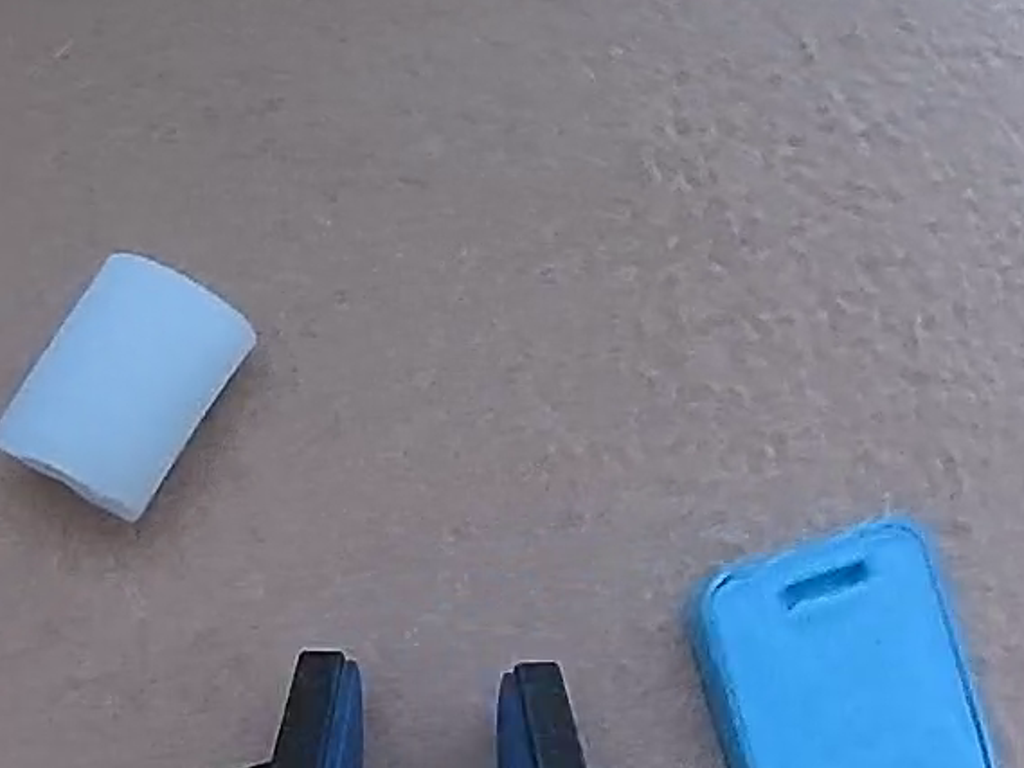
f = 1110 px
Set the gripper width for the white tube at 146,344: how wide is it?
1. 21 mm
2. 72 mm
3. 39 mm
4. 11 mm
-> 1.
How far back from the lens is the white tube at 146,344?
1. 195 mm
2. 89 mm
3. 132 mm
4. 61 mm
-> 3.
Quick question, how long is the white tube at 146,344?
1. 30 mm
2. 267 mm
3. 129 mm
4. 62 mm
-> 1.
